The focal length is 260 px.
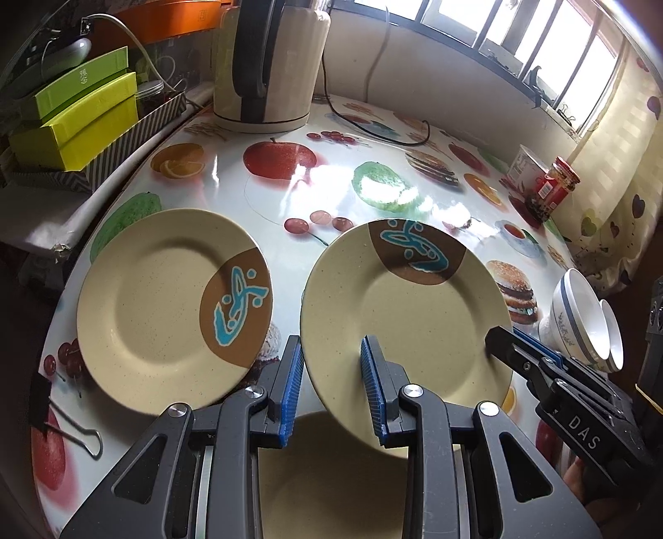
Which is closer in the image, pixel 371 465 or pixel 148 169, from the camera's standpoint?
pixel 371 465

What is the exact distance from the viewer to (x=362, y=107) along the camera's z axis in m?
0.420

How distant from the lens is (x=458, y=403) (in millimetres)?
122

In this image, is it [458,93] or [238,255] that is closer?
[238,255]

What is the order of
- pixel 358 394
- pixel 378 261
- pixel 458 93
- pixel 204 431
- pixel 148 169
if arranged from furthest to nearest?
pixel 458 93 > pixel 148 169 > pixel 378 261 > pixel 358 394 > pixel 204 431

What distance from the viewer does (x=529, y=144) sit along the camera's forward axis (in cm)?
45.0

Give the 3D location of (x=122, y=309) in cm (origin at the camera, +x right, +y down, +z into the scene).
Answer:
(-14.3, 2.2, 13.2)

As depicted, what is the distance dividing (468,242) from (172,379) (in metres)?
0.306

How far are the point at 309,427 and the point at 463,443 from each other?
91mm

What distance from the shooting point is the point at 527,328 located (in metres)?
0.217

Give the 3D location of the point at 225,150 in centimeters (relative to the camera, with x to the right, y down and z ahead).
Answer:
(-12.1, -14.7, 25.0)

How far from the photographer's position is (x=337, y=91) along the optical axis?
441 millimetres

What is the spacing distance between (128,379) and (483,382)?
21.8 cm

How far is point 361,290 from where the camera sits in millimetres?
143

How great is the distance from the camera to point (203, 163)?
23.0 cm

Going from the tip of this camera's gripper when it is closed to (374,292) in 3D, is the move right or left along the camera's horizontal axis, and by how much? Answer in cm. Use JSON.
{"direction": "right", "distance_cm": 2.6}

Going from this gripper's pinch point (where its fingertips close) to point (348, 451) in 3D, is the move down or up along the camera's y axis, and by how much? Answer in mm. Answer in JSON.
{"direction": "down", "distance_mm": 69}

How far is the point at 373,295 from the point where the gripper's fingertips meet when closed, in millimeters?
38

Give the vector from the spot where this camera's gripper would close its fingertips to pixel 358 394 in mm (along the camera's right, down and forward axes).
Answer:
(14, 20, -19)

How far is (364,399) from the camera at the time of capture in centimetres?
11.1

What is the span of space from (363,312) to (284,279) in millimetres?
70

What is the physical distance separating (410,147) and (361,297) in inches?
13.01

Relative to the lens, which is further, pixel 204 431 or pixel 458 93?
pixel 458 93

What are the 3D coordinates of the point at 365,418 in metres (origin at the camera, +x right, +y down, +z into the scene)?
(0.016, 0.065, 0.104)

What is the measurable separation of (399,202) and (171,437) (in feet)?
0.905

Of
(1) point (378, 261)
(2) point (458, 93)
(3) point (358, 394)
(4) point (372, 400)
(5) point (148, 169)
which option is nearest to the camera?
(4) point (372, 400)

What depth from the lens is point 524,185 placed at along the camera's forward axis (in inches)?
15.60
